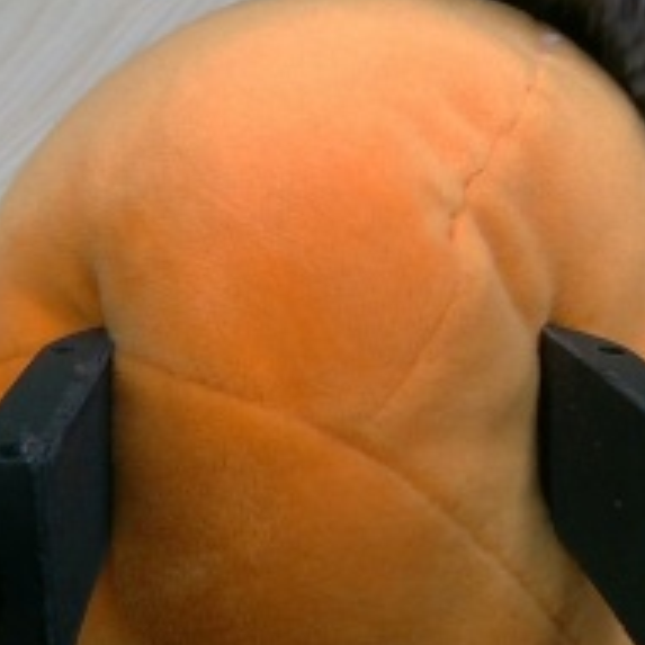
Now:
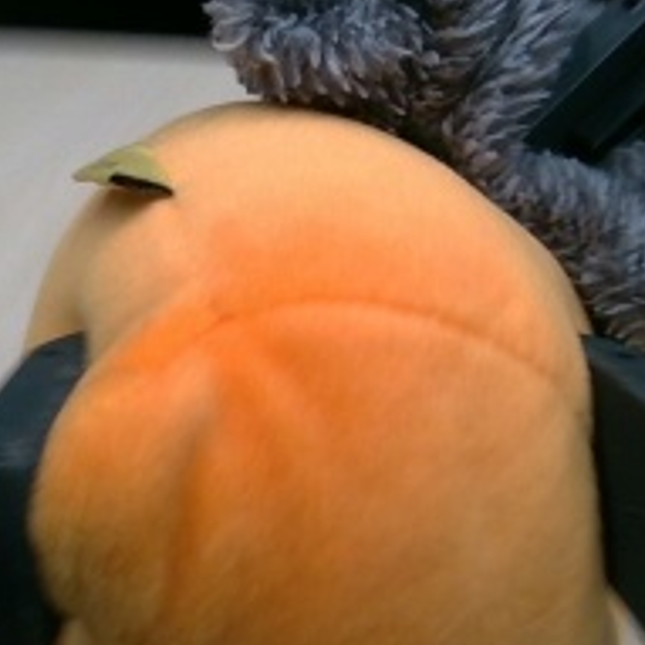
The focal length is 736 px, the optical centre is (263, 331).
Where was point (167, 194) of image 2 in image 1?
moved
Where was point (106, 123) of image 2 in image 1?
out of view
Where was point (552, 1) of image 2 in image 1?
out of view
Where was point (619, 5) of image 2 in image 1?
out of view
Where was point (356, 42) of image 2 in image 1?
out of view
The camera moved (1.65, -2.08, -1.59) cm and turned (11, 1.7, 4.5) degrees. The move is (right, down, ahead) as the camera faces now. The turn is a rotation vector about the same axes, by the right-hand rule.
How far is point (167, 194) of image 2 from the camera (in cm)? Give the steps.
Match in image 1: it moved, so can't triangulate
Depth by eye: about 8.2 cm
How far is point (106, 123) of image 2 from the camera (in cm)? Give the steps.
Match in image 1: out of view, so can't triangulate
Depth by eye: about 41.6 cm
